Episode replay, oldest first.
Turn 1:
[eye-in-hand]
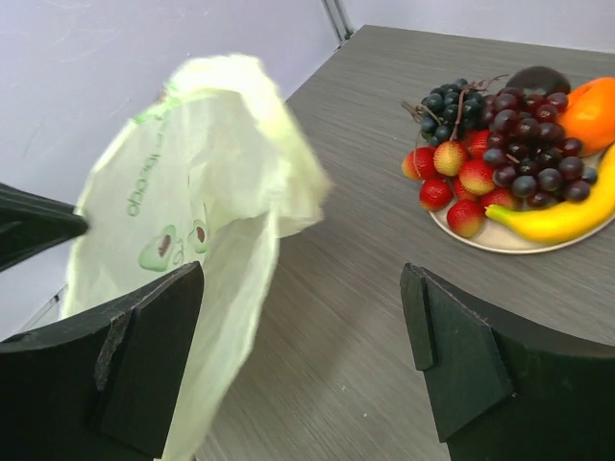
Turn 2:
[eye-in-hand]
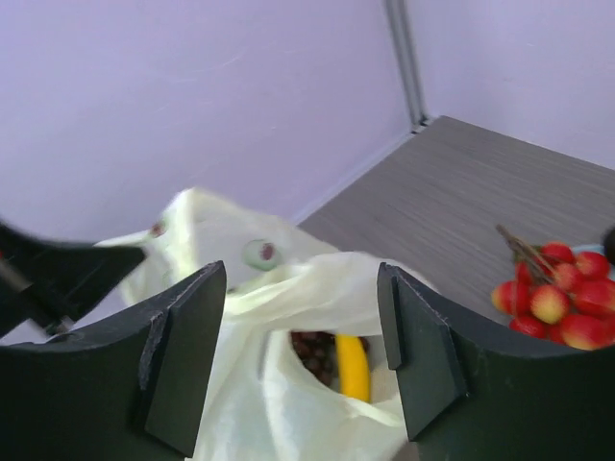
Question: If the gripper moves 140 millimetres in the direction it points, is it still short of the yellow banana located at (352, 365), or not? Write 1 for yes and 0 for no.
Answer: 0

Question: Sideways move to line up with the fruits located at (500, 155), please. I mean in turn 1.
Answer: 182 millimetres to the right.

